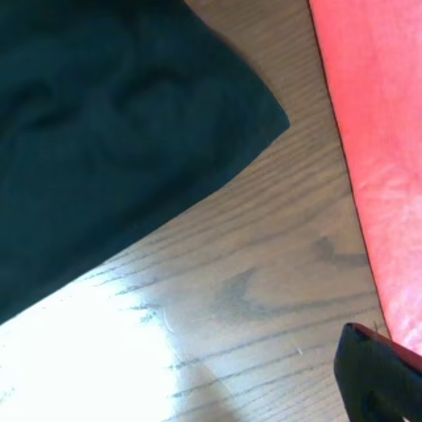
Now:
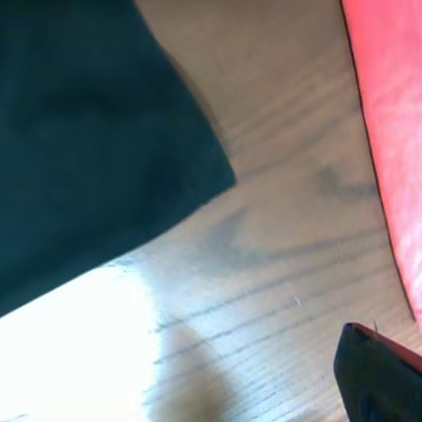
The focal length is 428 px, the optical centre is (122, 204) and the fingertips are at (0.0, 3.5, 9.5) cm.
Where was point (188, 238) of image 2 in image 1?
[207, 289]
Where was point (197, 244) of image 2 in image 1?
[215, 294]
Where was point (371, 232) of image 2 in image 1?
[363, 295]
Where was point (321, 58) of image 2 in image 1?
[318, 152]
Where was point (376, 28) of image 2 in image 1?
[361, 132]
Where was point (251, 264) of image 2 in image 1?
[260, 316]
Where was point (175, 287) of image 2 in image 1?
[194, 330]
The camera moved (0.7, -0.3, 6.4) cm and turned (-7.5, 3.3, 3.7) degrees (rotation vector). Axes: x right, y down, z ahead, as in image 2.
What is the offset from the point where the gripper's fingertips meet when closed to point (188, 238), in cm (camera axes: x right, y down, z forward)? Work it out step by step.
In image 1: (207, 289)
Lens distortion: small
Without the rotation = (207, 289) rotated by (7.5, -3.3, -3.7) degrees = (184, 227)
Shift in y = 227 - 238 = -11 px
Pixels from centre = 227 - 204 = 23 px
Depth = (focal length * move down - pixels from centre * move ahead) / shift = (428 * (-0.3) - 23 * 6.4) / (-11) = (-128.4 - 147.2) / (-11) = -275.6 / (-11) = 25.1 cm
Right of the camera = (x - centre x) * depth / focal length = (188 - 122) * 25.1 / 428 = 3.9 cm
Down from the camera = (y - centre y) * depth / focal length = (238 - 204) * 25.1 / 428 = 2.0 cm
Offset = (right, down, depth) - fingertips = (3.9, 2.0, 25.1) - (0.0, 3.5, 9.5) = (3.9, -1.5, 15.6) cm
Between the fingers? no
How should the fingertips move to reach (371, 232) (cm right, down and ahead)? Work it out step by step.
In image 1: (363, 295)
Lens distortion: small
Without the rotation = (363, 295) rotated by (7.5, -3.3, -3.7) degrees = (331, 222)
Shift in x = 331 - 371 = -40 px
Pixels from centre = 331 - 122 = 209 px
Depth = (focal length * move right - pixels from centre * move ahead) / shift = (428 * 0.7 - 209 * 6.4) / (-40) = (299.6 - 1337.6) / (-40) = -1038 / (-40) = 25.9 cm
Right of the camera ≈ 15.2 cm
Down from the camera ≈ 1.7 cm
Offset = (right, down, depth) - fingertips = (15.2, 1.7, 25.9) - (0.0, 3.5, 9.5) = (15.2, -1.8, 16.4) cm
Between the fingers? no
